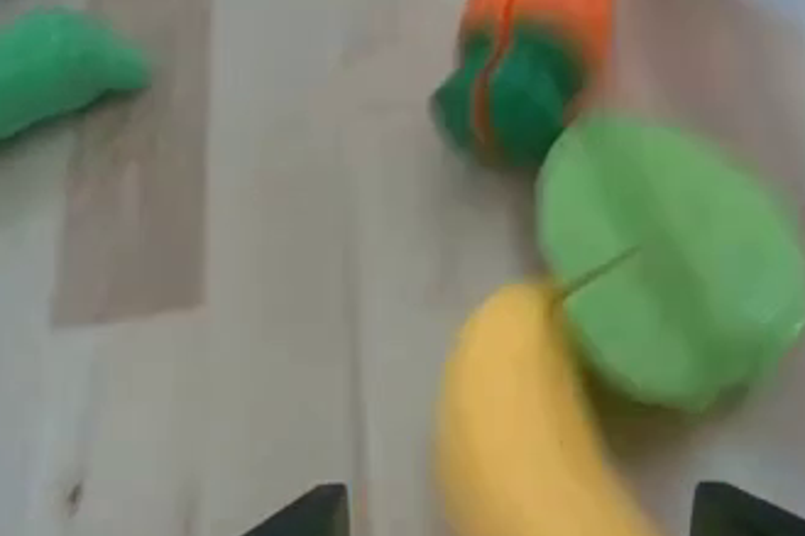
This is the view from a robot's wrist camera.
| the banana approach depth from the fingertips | 3.9 cm |
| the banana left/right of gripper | right |
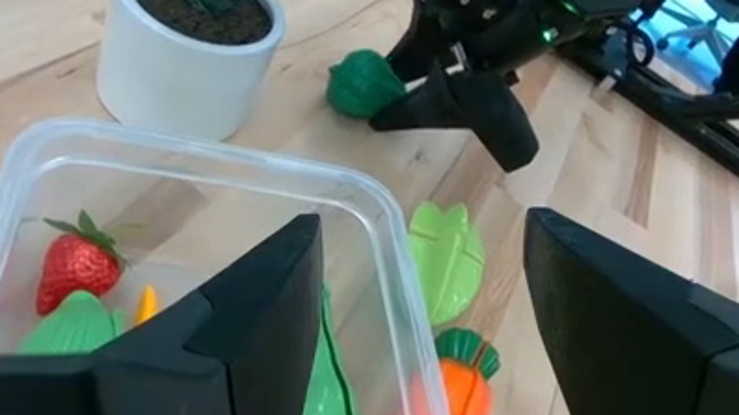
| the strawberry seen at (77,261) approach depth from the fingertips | 11.4 cm |
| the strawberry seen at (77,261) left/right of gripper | left |
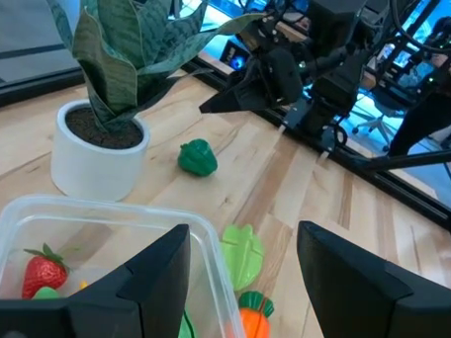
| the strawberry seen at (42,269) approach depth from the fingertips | 10.6 cm |
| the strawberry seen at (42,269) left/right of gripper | left |
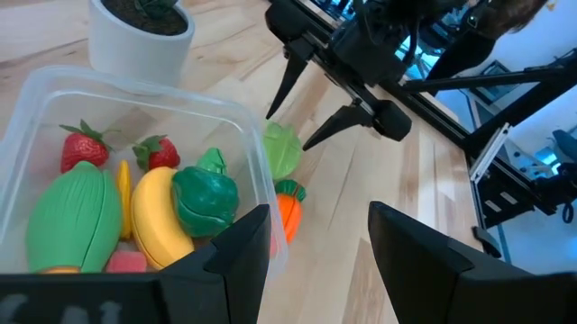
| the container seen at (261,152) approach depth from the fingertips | 15.1 cm |
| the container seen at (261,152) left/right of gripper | left |
